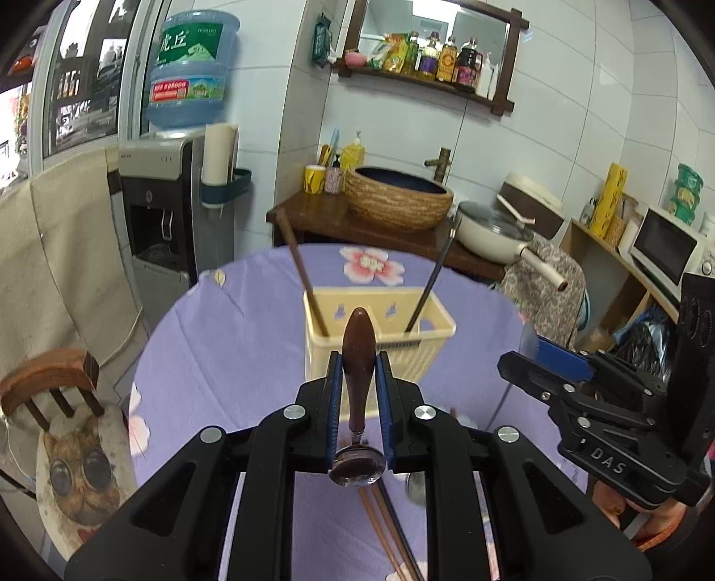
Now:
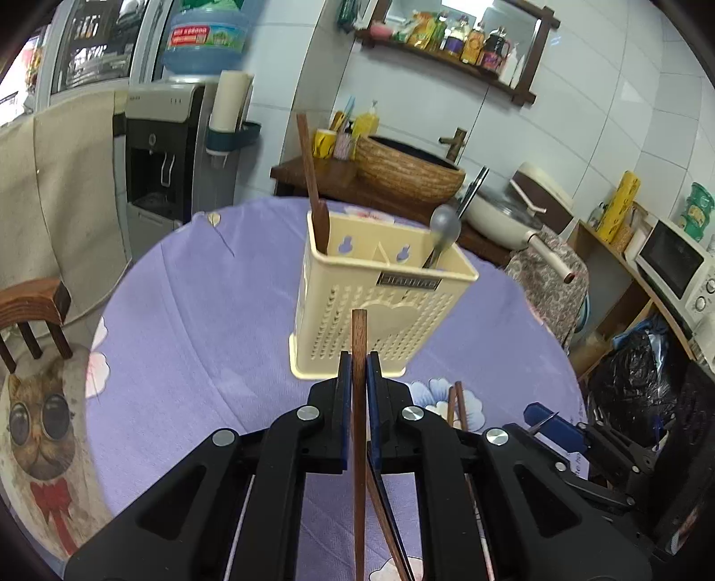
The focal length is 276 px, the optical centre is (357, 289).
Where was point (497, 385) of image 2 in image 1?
[492, 407]
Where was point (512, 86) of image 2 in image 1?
[489, 97]
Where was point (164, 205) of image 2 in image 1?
[168, 257]
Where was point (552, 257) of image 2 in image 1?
[544, 268]
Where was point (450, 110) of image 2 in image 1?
[432, 130]
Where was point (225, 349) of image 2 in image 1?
[248, 403]
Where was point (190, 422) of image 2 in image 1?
hidden
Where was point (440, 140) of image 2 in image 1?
[426, 163]
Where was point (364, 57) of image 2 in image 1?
[342, 87]
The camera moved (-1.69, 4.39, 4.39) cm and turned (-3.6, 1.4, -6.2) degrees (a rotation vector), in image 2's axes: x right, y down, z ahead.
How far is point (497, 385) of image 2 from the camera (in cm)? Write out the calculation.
Same point in image 1: (492, 407)
Lens distortion: too large to triangulate
Depth ~ 33.0 cm
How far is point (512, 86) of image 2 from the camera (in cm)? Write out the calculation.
Same point in image 1: (489, 97)
Lens distortion: too large to triangulate
Depth ~ 73.1 cm
